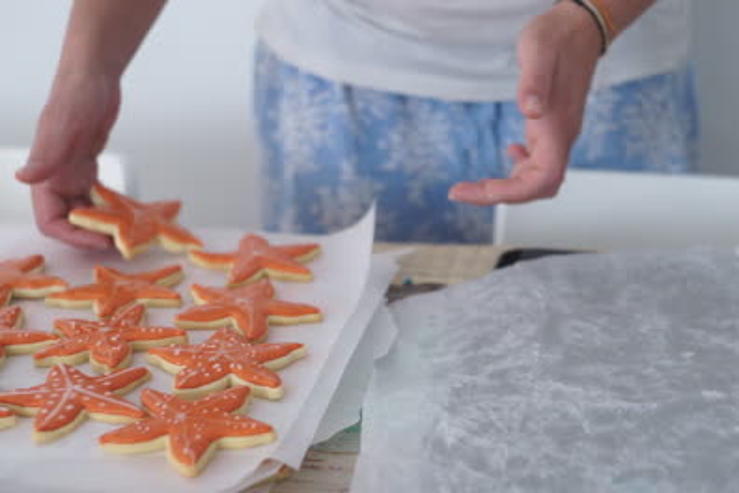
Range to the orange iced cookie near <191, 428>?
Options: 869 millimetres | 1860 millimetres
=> 869 millimetres
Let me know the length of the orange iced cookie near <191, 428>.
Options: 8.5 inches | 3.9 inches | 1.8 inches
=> 3.9 inches
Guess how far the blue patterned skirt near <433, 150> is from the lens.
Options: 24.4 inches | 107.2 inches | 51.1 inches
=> 51.1 inches
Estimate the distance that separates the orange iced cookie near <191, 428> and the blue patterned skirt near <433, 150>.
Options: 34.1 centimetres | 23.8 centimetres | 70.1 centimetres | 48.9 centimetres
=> 48.9 centimetres
